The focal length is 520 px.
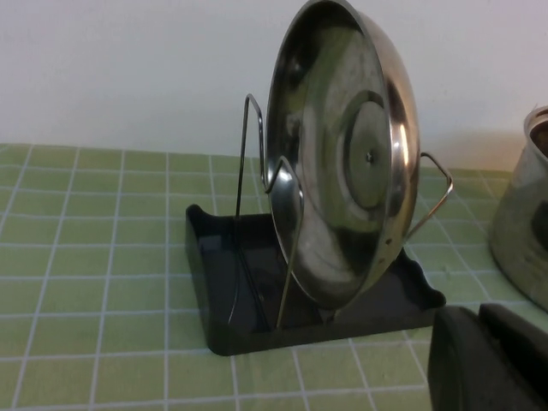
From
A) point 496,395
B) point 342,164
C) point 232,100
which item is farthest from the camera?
point 232,100

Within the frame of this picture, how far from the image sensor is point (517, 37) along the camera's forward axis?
1.937ft

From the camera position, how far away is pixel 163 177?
58.1 centimetres

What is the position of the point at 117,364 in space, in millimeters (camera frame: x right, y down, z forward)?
(-111, 110, 377)

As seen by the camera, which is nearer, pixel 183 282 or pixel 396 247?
pixel 396 247

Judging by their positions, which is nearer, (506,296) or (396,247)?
(396,247)

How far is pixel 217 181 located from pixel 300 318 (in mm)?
221

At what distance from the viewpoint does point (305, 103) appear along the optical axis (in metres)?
0.441

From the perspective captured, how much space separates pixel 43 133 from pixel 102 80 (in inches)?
3.78

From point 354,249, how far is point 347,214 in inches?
1.36

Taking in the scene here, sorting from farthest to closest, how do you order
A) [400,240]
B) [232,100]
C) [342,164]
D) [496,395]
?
[232,100] → [342,164] → [400,240] → [496,395]

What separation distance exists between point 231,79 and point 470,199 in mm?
321

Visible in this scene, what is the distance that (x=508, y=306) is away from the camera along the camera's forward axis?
0.487m

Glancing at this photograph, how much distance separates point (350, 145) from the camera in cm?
41.2

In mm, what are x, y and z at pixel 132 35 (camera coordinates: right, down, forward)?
(-143, -183, 538)

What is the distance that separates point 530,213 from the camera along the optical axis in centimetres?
49.1

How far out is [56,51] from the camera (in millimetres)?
538

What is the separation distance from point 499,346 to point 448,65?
571 mm

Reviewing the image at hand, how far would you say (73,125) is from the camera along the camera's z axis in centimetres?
58.9

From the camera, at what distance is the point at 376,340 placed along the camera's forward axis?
429 mm

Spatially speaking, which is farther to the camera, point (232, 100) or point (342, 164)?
point (232, 100)

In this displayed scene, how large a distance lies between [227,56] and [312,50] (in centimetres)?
18.1

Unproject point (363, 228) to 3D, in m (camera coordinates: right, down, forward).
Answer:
(0.071, 0.012, 0.393)
